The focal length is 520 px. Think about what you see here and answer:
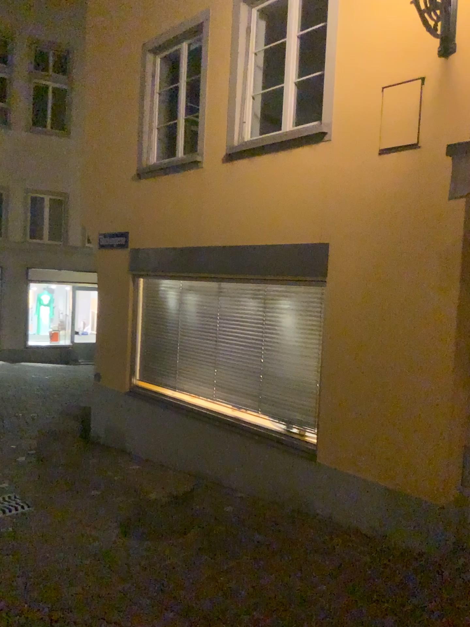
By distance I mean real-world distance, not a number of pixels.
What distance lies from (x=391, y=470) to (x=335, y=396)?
70 cm

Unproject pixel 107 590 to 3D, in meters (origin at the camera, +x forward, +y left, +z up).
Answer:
(3.27, 0.79, -1.78)

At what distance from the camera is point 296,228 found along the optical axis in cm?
462

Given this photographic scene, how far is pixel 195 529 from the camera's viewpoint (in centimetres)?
414

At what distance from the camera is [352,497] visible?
4.14 meters

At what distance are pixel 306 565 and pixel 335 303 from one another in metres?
1.97

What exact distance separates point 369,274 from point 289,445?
5.72 ft

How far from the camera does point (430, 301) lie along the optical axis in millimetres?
3686

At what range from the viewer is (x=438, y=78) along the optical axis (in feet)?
12.0

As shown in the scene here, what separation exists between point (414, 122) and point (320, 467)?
2.81m

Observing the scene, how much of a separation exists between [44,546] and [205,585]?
52.3 inches

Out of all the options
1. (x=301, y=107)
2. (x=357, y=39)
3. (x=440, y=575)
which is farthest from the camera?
(x=301, y=107)

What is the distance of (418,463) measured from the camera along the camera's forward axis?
148 inches

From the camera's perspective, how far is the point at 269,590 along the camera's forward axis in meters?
3.23

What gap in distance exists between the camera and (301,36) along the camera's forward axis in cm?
469

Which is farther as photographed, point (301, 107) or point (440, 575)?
point (301, 107)

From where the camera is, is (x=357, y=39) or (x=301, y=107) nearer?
(x=357, y=39)

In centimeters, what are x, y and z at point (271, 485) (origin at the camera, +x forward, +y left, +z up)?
(479, -35, -164)

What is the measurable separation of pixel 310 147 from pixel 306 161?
128 millimetres

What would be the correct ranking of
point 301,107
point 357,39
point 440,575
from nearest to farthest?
point 440,575 → point 357,39 → point 301,107

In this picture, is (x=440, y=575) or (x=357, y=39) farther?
(x=357, y=39)

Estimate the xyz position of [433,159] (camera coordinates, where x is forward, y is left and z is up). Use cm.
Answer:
(367, -140, 104)

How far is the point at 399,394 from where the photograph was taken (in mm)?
3873
